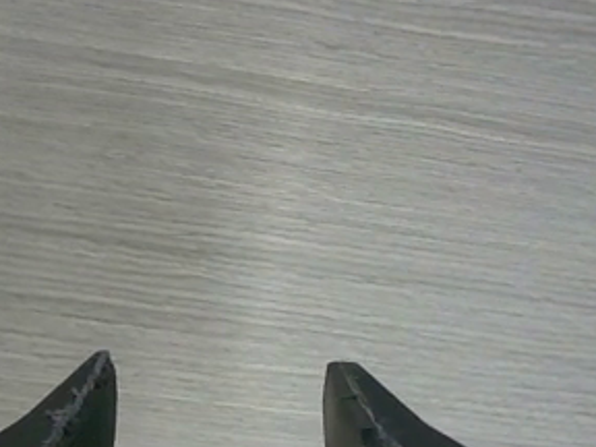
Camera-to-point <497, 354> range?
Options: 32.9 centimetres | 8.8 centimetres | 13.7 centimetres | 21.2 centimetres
32.9 centimetres
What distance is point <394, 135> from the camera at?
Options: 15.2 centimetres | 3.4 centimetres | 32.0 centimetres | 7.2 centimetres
32.0 centimetres
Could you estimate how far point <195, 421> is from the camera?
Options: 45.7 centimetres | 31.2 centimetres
31.2 centimetres
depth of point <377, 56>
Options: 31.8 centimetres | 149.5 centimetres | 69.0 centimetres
31.8 centimetres
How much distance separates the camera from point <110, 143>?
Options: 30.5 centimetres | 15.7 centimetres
30.5 centimetres
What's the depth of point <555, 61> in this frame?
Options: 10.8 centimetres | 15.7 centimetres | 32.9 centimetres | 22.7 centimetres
32.9 centimetres
